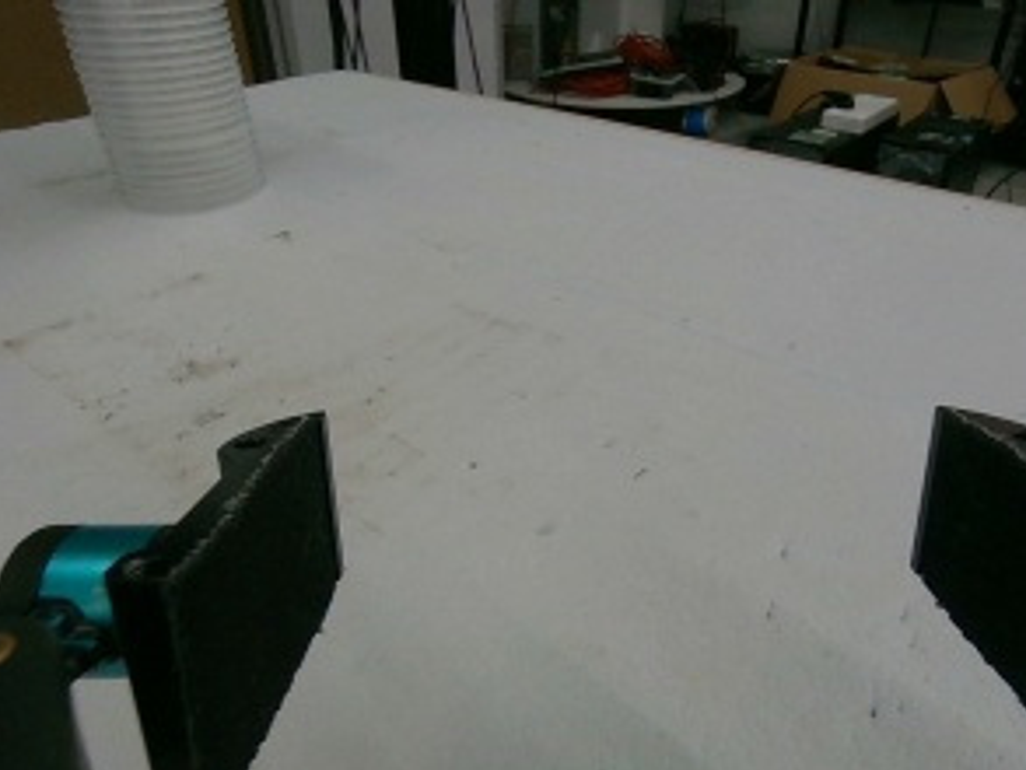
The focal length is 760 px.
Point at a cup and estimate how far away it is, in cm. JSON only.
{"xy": [162, 96], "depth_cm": 33.8}
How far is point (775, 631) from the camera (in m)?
0.159
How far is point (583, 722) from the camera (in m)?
0.142
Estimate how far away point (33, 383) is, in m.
0.242
